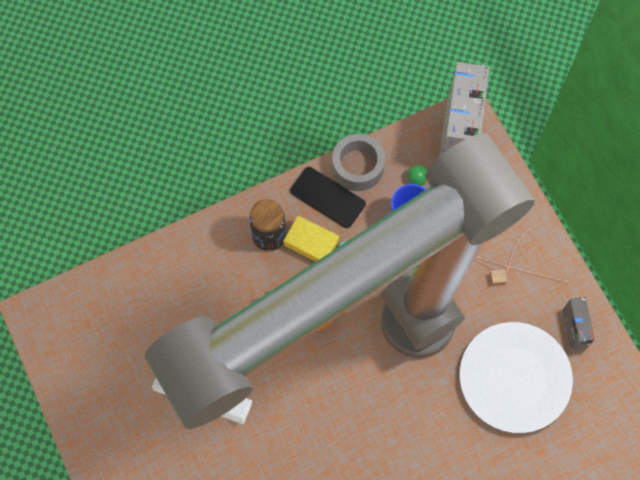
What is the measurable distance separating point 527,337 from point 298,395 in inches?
17.91

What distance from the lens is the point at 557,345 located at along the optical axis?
2.194m

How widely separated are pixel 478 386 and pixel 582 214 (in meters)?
0.897

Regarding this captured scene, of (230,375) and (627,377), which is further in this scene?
(627,377)

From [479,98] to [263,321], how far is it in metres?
0.789

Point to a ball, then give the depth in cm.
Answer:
(417, 175), 229.1 cm

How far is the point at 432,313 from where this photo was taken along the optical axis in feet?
6.675

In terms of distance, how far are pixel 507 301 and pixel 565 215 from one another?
0.860m

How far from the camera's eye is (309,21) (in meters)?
3.255

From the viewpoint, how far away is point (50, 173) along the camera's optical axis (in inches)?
121.89

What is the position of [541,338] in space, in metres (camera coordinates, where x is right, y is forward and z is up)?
(0.426, 2.203, -0.190)

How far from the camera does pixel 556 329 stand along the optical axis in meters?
2.227

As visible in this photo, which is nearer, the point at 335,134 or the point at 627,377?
the point at 627,377

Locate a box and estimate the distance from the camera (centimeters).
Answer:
(578, 324), 215.5 centimeters

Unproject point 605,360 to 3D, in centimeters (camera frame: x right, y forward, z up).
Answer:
(55.0, 220.7, -23.2)

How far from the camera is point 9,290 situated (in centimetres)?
298.5

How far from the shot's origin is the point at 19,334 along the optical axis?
222.2 centimetres

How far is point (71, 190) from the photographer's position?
3.080m
